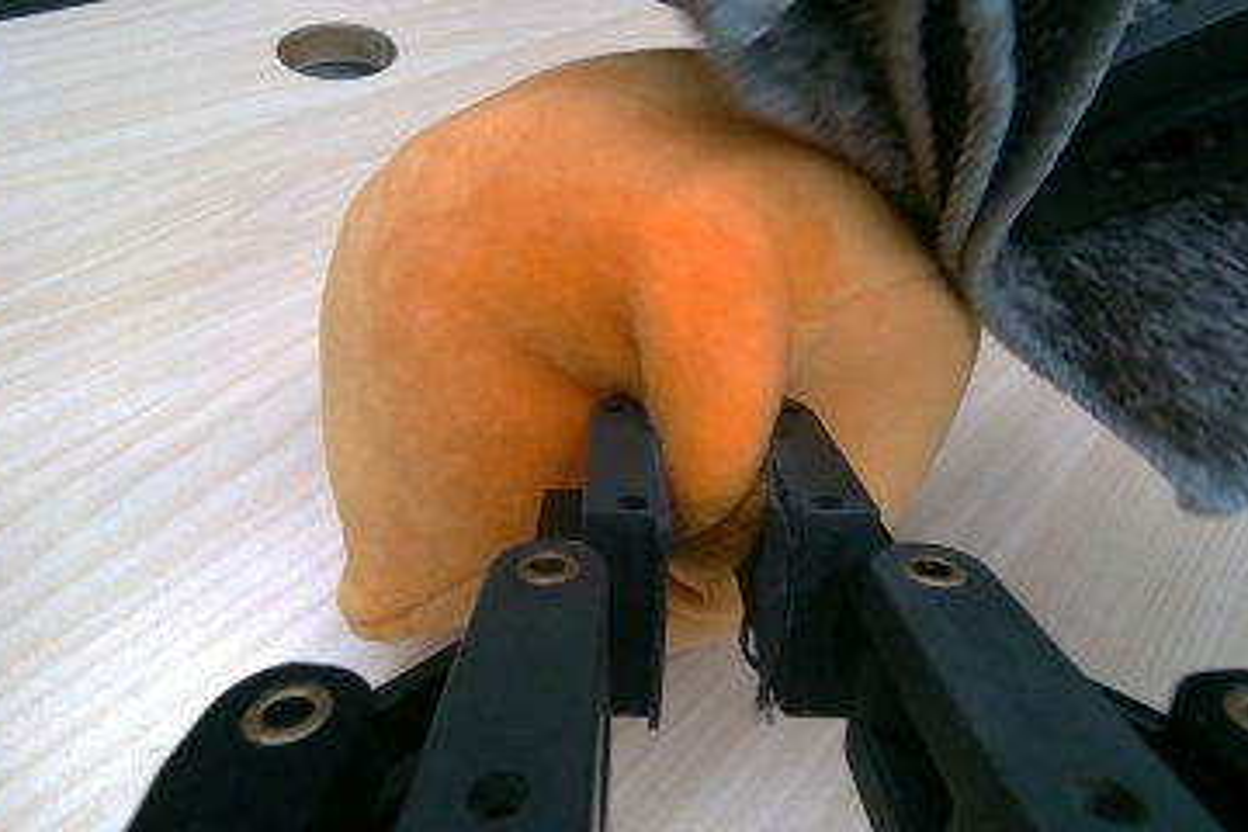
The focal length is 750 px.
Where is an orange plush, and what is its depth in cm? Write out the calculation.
Location: (608, 244)
Edge pixels: (324, 350), (972, 350)
Apparent span = 972 - 324 = 648 px
True span ~ 9.9 cm
Depth = focal length * true span / apparent span = 750 * 9.9 / 648 = 11.5 cm
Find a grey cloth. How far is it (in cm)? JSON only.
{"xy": [1183, 313], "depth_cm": 10.6}
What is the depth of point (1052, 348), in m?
0.118
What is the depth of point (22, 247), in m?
0.232
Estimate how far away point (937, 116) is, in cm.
10.4
